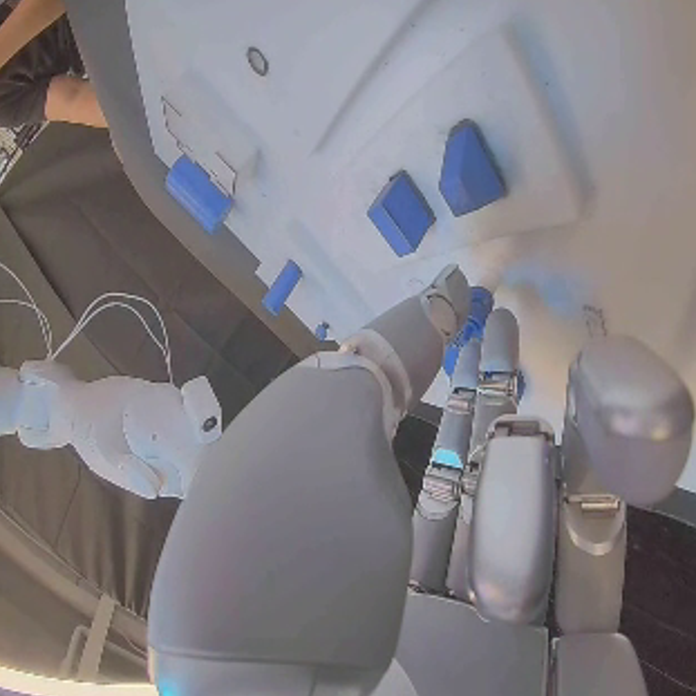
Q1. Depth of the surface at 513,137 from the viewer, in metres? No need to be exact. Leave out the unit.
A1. 0.08

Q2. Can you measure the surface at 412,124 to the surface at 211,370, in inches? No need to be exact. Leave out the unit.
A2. 52

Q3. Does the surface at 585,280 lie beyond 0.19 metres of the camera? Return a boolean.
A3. false

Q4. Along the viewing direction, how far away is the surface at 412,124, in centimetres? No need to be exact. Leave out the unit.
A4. 10

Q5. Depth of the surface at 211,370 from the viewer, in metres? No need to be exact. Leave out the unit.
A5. 1.25

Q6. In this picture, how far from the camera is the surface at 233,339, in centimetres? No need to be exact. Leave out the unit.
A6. 130

